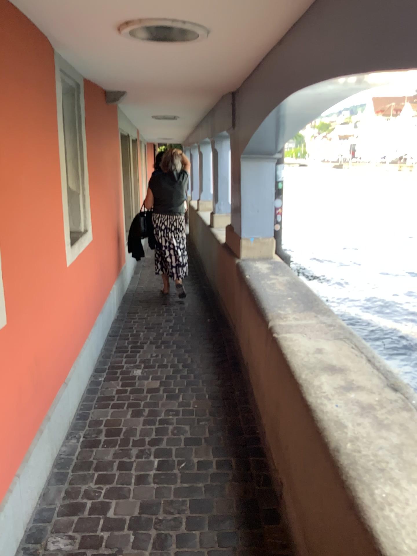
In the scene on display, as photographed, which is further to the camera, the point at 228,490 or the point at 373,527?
the point at 228,490

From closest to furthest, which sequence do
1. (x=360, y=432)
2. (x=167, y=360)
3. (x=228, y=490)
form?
(x=360, y=432)
(x=228, y=490)
(x=167, y=360)

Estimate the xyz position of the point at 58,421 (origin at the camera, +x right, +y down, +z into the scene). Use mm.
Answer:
(-762, 765, 2318)

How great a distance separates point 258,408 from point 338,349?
25.7 inches

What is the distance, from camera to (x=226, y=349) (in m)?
3.66

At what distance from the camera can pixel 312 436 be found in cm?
150

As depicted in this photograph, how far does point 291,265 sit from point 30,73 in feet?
7.72

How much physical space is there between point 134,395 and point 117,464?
27.5 inches

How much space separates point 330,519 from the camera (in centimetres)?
131

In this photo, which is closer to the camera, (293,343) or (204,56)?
(293,343)

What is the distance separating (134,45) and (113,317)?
2.68 metres

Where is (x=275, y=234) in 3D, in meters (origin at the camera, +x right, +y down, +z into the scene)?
(0.61, -0.34, 4.08)

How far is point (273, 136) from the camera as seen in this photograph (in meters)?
2.92

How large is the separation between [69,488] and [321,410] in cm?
127

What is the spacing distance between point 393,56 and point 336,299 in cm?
190

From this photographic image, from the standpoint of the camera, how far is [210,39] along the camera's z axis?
2.10 metres

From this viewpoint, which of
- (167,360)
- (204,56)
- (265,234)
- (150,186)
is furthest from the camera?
(150,186)

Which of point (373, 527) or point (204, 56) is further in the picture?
point (204, 56)

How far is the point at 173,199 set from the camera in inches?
195

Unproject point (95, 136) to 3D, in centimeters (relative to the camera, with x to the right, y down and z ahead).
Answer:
(-86, -103, 346)

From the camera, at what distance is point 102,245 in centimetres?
395

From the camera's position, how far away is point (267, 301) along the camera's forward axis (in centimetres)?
271

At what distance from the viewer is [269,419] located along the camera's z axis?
2178mm
